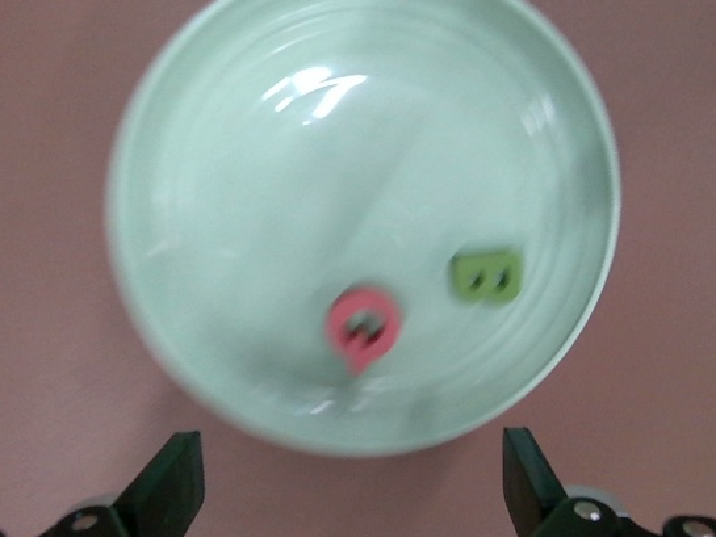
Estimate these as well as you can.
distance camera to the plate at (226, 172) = 206 millimeters.
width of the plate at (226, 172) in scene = 197 millimeters.
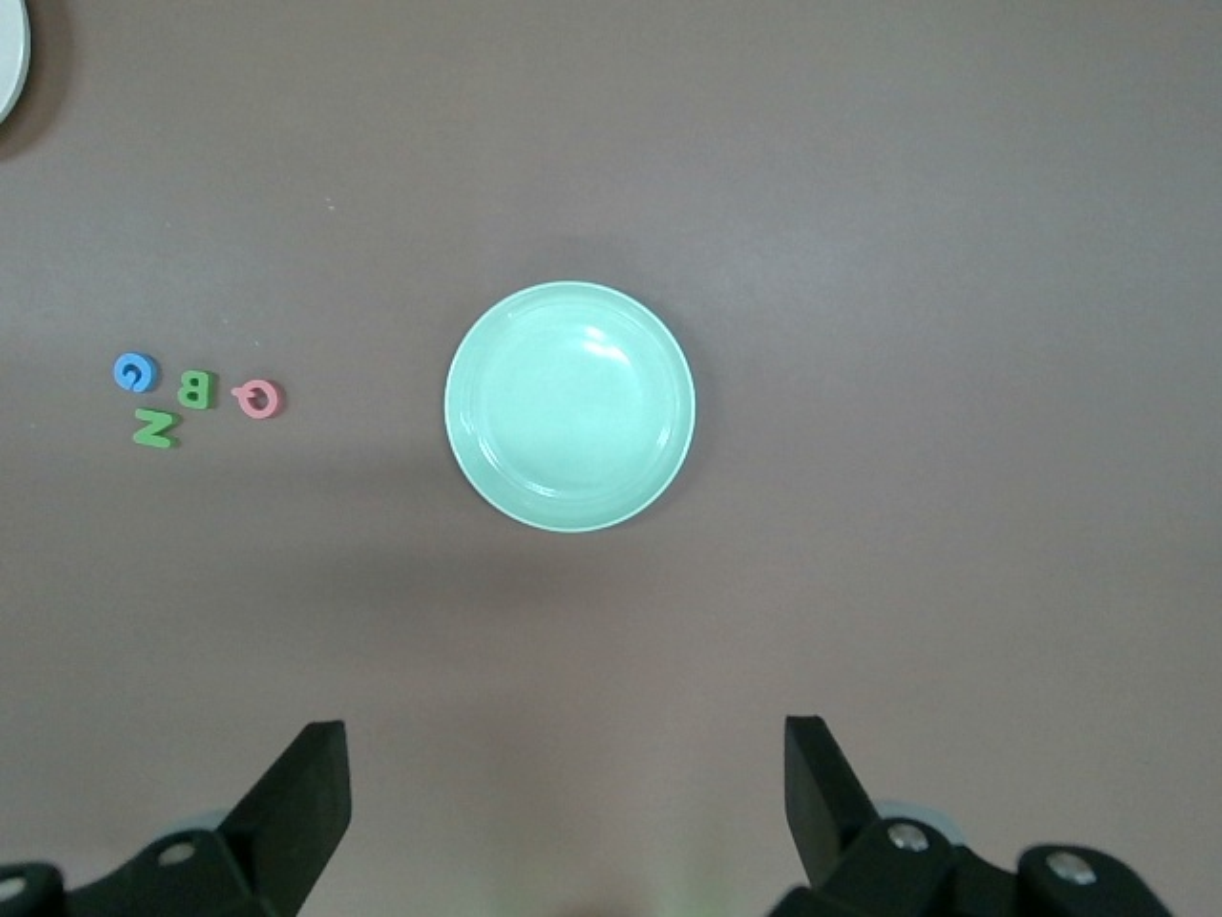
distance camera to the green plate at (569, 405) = 605 millimeters.
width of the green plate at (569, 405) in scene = 199 millimeters.
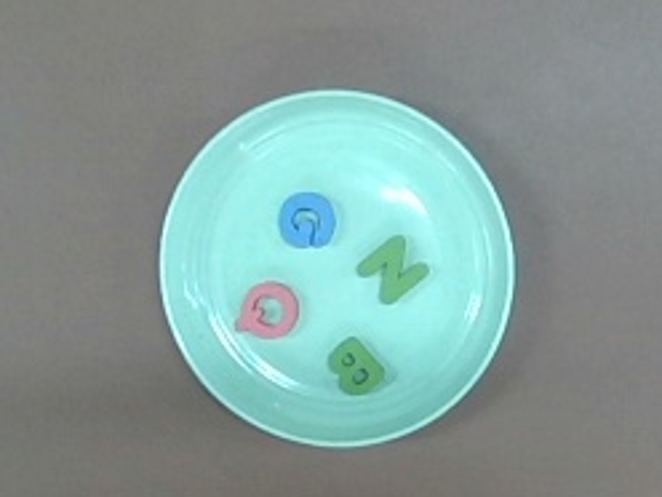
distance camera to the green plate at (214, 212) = 586 millimeters.
